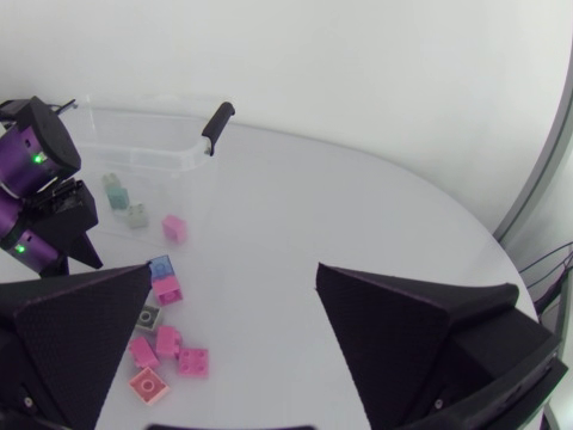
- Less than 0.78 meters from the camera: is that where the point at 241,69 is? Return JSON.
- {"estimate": true}
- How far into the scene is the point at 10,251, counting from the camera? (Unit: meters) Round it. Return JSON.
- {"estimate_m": 0.14}
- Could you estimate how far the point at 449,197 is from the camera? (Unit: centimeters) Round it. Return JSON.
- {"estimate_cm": 60}
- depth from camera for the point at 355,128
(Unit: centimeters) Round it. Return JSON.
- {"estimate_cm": 66}
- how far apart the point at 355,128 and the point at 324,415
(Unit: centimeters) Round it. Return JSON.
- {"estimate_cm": 62}
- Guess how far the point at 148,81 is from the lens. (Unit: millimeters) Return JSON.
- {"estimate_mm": 638}
